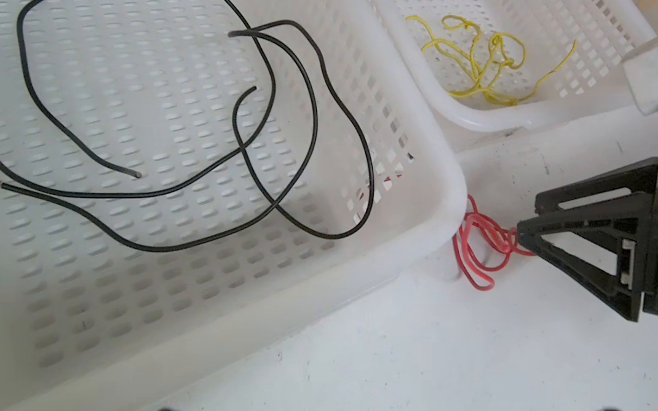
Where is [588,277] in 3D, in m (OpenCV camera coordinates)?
(0.155, 0.040, 0.224)

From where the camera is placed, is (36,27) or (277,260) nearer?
(277,260)

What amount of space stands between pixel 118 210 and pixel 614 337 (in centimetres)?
37.7

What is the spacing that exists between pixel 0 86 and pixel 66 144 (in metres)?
0.055

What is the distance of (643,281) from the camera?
0.635 feet

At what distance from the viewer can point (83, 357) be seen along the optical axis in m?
0.239

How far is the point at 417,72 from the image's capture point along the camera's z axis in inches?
9.52

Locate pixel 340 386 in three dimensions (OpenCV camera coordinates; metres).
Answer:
(0.009, 0.105, 0.259)

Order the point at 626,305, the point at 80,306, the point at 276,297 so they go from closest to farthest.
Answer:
the point at 276,297
the point at 626,305
the point at 80,306

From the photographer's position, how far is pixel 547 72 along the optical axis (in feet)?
1.327

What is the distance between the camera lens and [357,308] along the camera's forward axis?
0.281m

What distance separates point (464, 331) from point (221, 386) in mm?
164

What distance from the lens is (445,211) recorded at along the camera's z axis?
20.4 cm

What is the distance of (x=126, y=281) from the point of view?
0.258 m

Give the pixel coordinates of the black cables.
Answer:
[275, 87]

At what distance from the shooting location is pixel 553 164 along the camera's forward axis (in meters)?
0.377

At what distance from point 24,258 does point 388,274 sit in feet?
0.667

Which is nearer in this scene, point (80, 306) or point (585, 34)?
point (80, 306)
